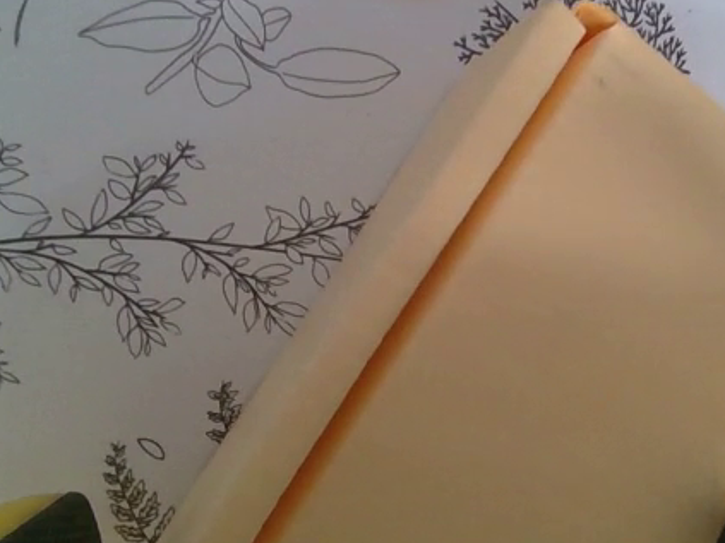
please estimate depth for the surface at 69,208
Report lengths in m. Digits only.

0.108

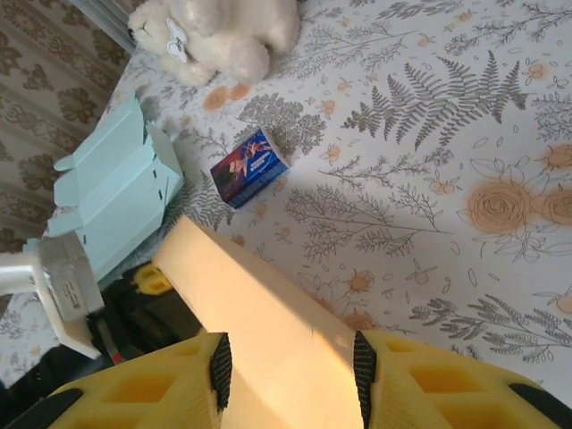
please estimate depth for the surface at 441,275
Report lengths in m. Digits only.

0.261

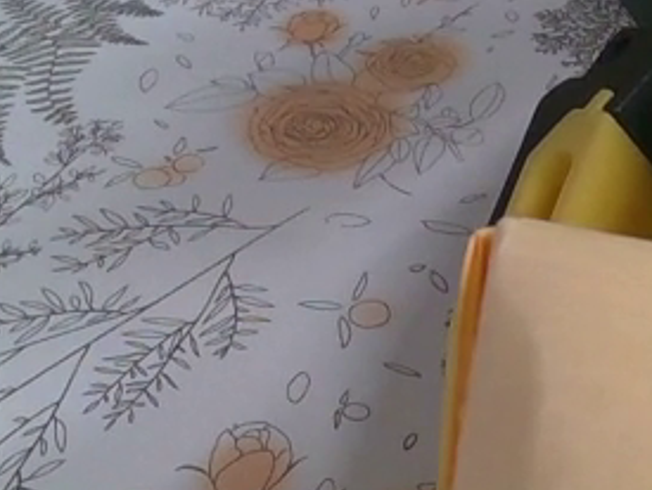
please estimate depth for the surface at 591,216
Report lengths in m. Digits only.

0.122

